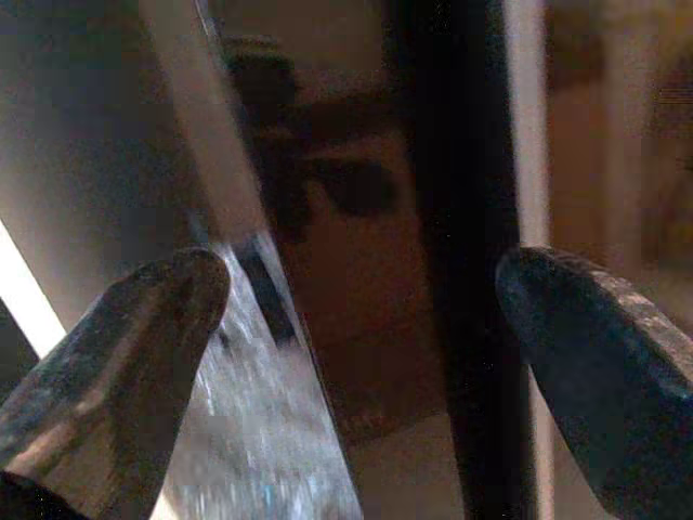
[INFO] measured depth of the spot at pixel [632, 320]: 2.5 inches.
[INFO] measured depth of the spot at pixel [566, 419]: 3.1 inches.
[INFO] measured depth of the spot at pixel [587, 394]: 2.8 inches.
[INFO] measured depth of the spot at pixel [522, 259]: 3.6 inches.
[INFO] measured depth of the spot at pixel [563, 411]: 3.1 inches.
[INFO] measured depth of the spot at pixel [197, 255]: 3.5 inches.
